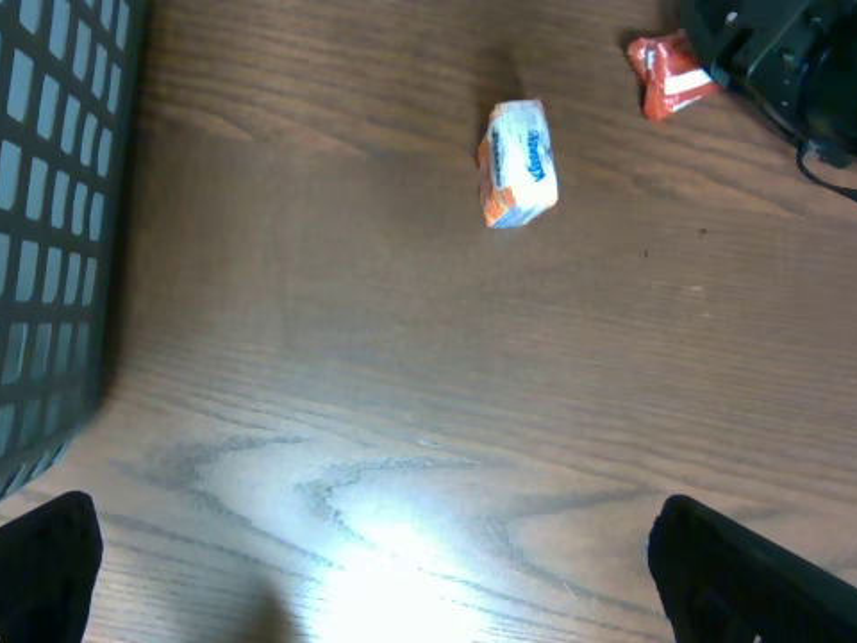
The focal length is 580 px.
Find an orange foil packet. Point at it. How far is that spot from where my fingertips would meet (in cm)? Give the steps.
Where the fingertips would meet: pixel (364, 528), depth ~ 9.5 cm
Orange foil packet: pixel (677, 81), depth ~ 33.9 cm
Ahead = object depth - fingertip depth = 33.9 - 9.5 = 24.4 cm
Right of the fingertips ~ 18.2 cm
Down from the fingertips ~ -17.6 cm
Distance = sqrt(ahead**2 + right**2 + down**2) = sqrt(24.4**2 + 18.2**2 + (-17.6)**2) = 35.2 cm
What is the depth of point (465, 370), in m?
0.364
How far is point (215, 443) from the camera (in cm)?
37.0
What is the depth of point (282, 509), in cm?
36.7
